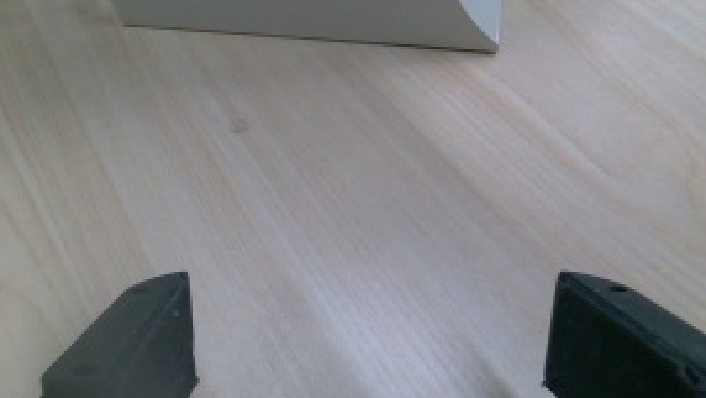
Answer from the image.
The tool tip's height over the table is 0.02 m.
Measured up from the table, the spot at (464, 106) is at 0.00 m.
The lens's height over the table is 0.12 m.
